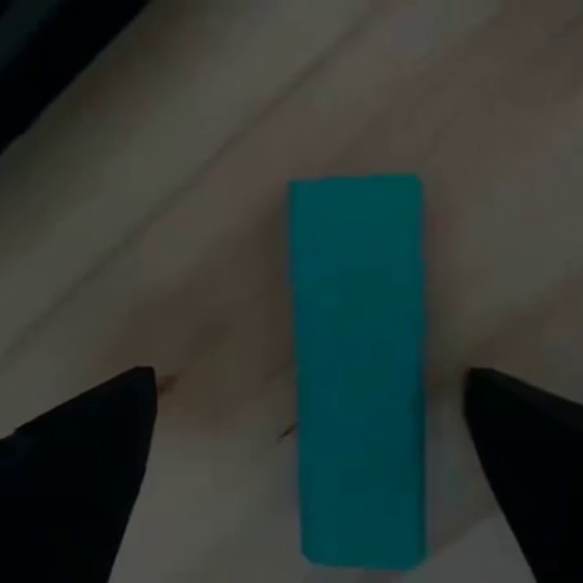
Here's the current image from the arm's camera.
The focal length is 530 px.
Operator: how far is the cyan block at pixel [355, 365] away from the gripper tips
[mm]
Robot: Roughly 12 millimetres.
